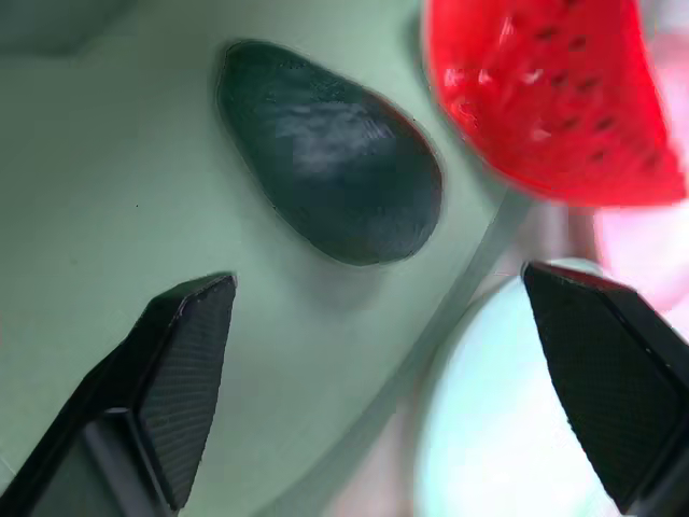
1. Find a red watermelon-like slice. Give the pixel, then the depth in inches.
(548,97), 7 in
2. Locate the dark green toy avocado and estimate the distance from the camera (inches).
(328,163), 5 in
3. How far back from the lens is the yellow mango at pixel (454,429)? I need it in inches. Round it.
I can't answer that: there isn't a yellow mango in the photo.
